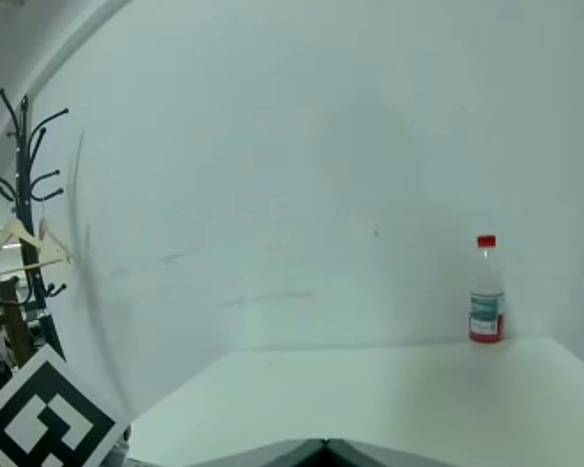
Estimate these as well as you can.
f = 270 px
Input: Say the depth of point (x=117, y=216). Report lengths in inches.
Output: 35.2
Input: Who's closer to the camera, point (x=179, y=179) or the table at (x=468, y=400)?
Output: table at (x=468, y=400)
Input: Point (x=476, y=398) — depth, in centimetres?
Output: 27.7
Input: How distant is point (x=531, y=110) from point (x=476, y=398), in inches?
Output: 23.4
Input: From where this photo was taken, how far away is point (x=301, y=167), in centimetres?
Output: 63.1
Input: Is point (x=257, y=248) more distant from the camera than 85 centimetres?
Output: no
